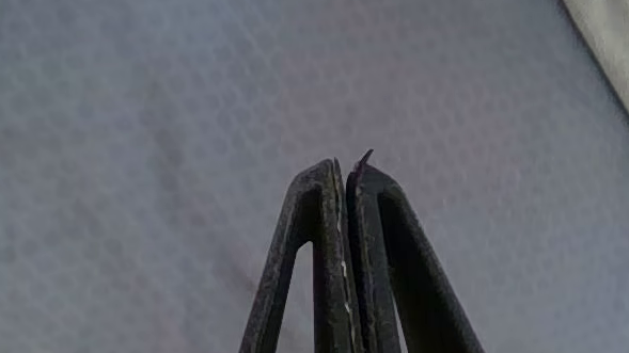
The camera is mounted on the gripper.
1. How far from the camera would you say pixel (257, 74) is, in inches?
Around 9.5 inches
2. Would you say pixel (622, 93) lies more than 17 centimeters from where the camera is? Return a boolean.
True
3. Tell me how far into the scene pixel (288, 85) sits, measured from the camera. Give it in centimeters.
Around 24.7 centimeters
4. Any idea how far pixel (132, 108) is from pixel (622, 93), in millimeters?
Around 202 millimeters
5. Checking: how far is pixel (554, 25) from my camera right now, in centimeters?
Around 29.0 centimeters
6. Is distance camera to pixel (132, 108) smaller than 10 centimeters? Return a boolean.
False
